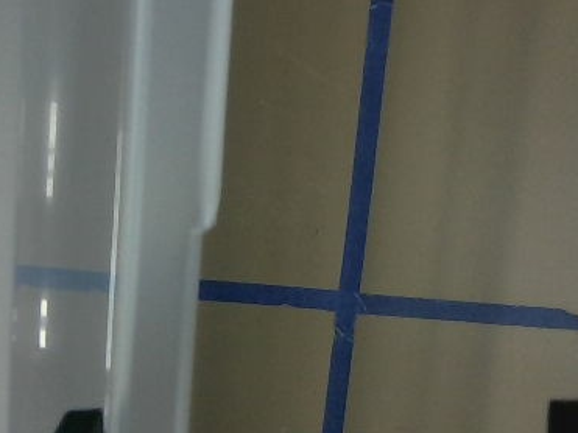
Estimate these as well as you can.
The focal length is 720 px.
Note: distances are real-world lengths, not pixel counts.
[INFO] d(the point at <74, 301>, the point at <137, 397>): 5.5 centimetres.
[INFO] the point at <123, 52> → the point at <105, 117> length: 3.0 centimetres.
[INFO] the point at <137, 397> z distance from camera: 34.4 centimetres.
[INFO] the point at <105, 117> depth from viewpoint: 31.4 centimetres.
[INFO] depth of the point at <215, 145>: 32.0 centimetres.
